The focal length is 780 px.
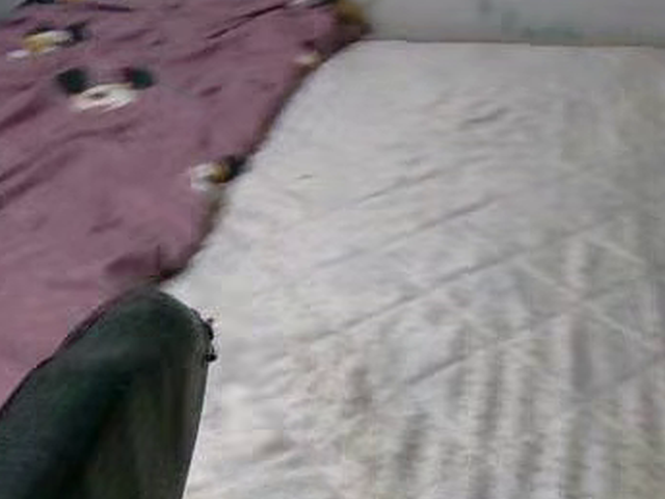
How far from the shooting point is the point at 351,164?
3.145 feet

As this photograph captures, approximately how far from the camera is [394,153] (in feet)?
3.195

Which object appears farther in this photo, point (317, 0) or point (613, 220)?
point (317, 0)

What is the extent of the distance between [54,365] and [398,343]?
598 millimetres

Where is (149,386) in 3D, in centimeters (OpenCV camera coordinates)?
(-1.8, 1.4, 7.9)

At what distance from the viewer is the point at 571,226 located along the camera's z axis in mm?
795

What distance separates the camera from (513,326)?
667 mm

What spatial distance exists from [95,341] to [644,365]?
0.601 meters

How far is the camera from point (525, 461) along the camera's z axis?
0.538 m

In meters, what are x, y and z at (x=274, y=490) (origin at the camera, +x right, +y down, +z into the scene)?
(-0.040, 0.169, 0.544)

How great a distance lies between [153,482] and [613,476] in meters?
0.504

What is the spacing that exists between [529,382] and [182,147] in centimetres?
56.0

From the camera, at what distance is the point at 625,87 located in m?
1.091

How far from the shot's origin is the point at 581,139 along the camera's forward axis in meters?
0.961

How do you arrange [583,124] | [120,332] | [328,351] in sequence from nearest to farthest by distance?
1. [120,332]
2. [328,351]
3. [583,124]

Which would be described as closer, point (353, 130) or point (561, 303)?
point (561, 303)

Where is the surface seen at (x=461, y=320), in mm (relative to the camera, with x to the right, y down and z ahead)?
(115, 63, 682)

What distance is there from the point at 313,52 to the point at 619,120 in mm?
499

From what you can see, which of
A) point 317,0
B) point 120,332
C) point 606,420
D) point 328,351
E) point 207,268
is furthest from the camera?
point 317,0

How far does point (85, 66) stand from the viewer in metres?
1.217

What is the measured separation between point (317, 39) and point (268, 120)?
0.838 feet

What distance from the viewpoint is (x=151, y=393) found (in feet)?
0.262

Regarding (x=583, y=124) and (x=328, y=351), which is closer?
(x=328, y=351)
